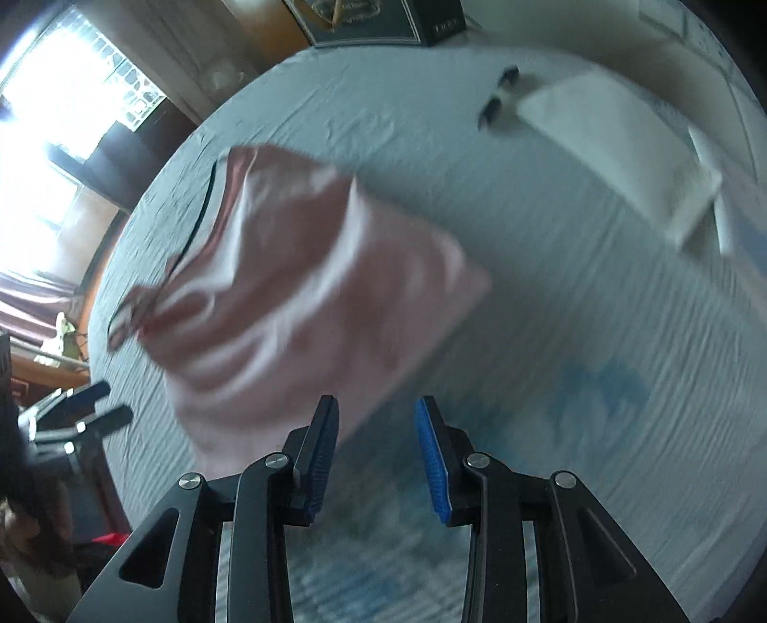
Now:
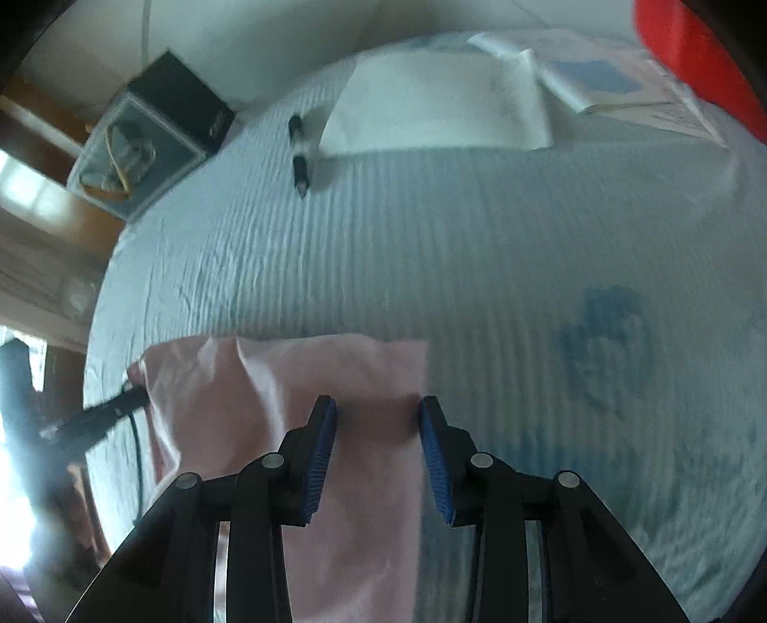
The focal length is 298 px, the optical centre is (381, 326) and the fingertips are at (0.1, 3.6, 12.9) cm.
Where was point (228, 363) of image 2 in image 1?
[337, 195]
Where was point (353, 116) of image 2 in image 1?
[559, 104]
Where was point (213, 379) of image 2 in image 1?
[315, 198]
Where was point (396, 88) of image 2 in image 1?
[604, 113]
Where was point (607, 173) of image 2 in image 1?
[701, 308]
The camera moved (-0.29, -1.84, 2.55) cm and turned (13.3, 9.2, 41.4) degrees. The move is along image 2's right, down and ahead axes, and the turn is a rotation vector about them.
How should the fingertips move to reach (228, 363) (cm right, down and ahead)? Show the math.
Match in image 1: (337, 195)
Lens distortion: too large to triangulate
Depth ≈ 16.5 cm
Right of the camera ≈ -9.4 cm
Down from the camera ≈ 2.3 cm
From the fingertips = (right, down, depth) - fingertips = (-9.4, 2.3, 16.5) - (0.1, 3.6, 12.9) = (-9.5, -1.3, 3.6) cm
Between the fingers? no
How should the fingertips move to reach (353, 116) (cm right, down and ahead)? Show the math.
Match in image 1: (559, 104)
Lens distortion: too large to triangulate
Depth ≈ 20.4 cm
Right of the camera ≈ -2.3 cm
Down from the camera ≈ -17.8 cm
From the fingertips = (right, down, depth) - fingertips = (-2.3, -17.8, 20.4) - (0.1, 3.6, 12.9) = (-2.4, -21.4, 7.5) cm
Between the fingers? no
